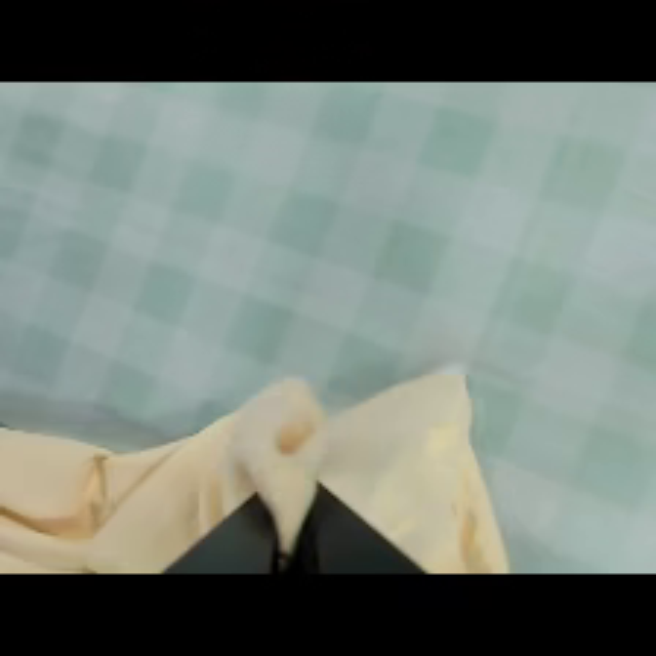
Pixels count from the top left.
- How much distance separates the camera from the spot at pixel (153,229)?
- 48.6 centimetres.
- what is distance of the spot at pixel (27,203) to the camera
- 52.4 centimetres.
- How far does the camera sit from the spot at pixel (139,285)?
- 48.7 centimetres.
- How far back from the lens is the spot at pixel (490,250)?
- 40.8 centimetres.
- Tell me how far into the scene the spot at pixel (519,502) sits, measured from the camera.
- 39.3 centimetres.
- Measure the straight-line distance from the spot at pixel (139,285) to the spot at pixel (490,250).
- 24.4 centimetres.
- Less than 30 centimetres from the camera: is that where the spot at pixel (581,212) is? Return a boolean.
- False
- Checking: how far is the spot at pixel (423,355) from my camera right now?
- 41.7 centimetres.
